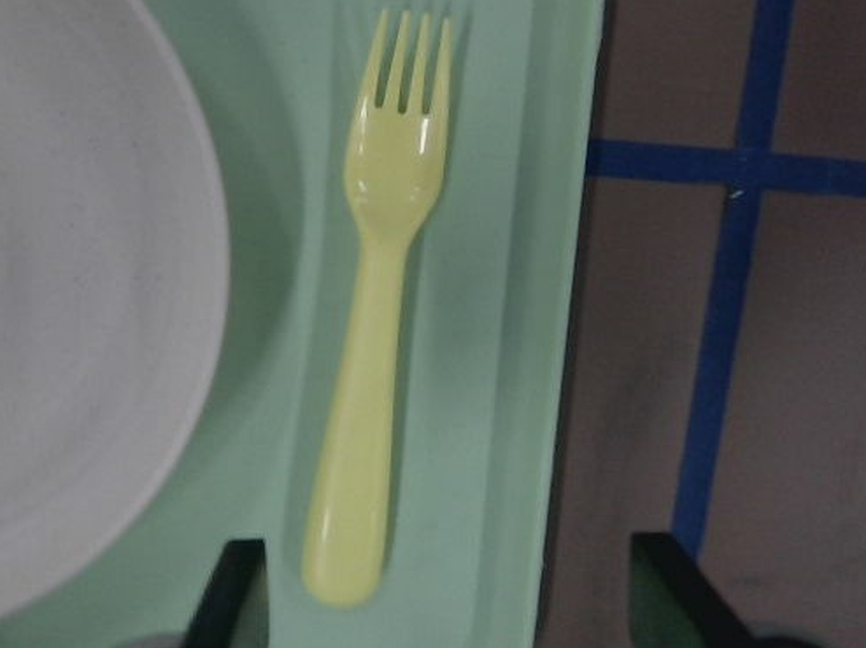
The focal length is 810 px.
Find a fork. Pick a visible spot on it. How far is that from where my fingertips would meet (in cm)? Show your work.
Where the fingertips would meet: pixel (446, 572), depth ≈ 16.0 cm
Fork: pixel (400, 123), depth ≈ 20.9 cm
Forward = object depth - fingertip depth = 20.9 - 16.0 = 4.9 cm
Right of the fingertips ≈ -0.8 cm
Down from the fingertips ≈ -9.8 cm
Distance = sqrt(forward^2 + right^2 + down^2) = sqrt(4.9^2 + (-0.8)^2 + (-9.8)^2) = 11.0 cm
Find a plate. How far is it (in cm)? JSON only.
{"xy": [60, 298], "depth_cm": 21.5}
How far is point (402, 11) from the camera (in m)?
0.209
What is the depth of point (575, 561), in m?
0.231
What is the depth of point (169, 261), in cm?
21.1
